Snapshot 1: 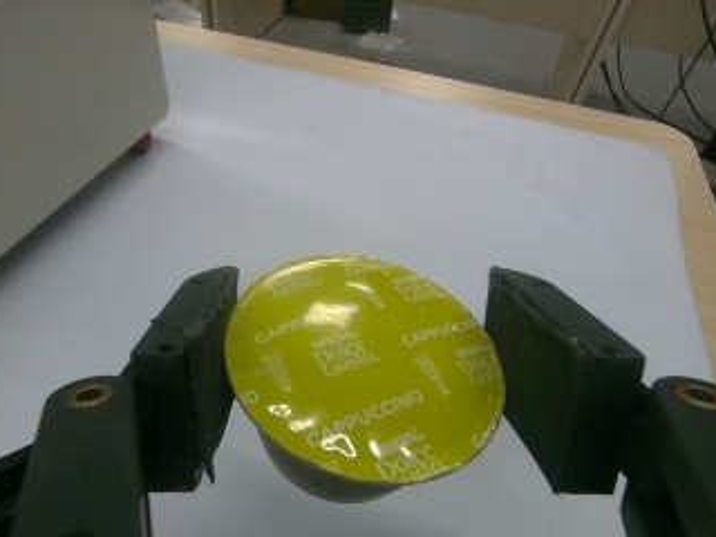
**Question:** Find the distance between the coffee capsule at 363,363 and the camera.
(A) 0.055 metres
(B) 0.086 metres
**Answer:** (B)

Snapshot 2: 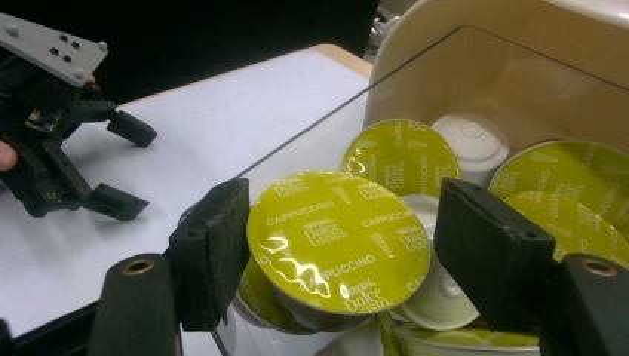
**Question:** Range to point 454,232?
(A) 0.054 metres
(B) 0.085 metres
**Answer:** (B)

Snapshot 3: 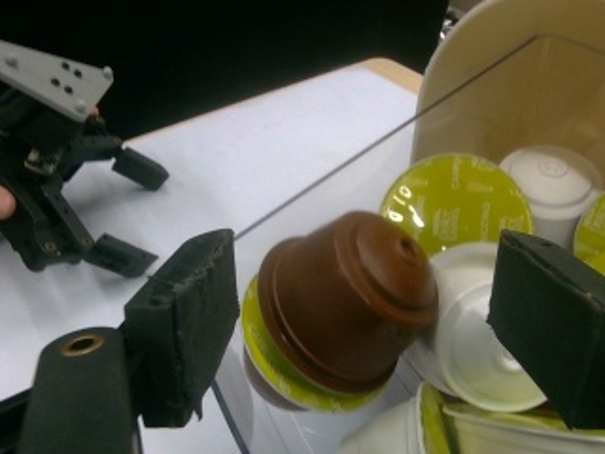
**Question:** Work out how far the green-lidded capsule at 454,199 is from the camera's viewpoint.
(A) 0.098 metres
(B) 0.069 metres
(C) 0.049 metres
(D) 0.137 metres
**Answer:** (D)

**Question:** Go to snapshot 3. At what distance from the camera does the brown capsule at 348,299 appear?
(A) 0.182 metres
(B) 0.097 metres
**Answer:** (B)

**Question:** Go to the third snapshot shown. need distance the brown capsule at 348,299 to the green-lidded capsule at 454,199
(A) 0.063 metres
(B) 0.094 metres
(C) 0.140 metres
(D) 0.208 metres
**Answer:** (A)

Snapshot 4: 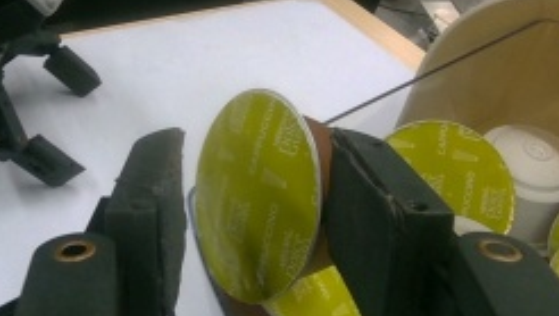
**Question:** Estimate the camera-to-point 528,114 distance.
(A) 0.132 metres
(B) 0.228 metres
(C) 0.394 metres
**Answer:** (B)

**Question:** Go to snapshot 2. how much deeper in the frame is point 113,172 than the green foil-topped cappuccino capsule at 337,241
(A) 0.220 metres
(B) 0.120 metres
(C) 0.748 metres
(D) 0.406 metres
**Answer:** (A)

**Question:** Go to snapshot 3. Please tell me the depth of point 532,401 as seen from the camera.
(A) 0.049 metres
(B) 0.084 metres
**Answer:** (B)

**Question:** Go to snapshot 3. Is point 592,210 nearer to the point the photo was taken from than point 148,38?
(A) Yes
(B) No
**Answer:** (A)

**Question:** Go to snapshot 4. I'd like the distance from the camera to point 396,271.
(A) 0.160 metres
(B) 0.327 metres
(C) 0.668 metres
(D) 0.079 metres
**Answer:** (D)

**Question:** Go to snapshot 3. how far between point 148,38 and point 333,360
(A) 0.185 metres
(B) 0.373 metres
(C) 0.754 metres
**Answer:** (C)

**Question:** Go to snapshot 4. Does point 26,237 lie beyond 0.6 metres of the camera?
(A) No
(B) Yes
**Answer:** (A)

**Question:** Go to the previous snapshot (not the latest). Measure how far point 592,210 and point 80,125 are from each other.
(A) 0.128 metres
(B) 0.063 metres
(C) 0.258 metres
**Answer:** (C)

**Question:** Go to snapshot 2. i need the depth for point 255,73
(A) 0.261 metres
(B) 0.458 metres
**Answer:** (B)

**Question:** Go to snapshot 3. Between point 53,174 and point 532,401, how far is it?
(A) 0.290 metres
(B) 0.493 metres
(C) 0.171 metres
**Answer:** (A)

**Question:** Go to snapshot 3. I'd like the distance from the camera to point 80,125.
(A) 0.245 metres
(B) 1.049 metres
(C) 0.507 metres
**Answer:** (A)

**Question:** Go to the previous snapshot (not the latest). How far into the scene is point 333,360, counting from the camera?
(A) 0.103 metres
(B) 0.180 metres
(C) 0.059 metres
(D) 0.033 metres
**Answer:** (A)

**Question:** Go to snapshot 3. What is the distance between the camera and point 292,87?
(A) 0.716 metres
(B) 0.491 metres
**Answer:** (B)

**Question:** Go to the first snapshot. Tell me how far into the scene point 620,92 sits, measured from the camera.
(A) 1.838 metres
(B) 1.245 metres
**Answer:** (A)

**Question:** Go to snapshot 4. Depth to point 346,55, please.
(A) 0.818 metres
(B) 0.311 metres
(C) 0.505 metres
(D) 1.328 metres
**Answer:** (C)

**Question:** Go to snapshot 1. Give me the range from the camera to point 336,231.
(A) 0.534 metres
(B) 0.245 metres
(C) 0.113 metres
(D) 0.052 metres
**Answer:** (B)

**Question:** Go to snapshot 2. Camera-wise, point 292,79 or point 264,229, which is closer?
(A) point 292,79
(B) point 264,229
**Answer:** (B)

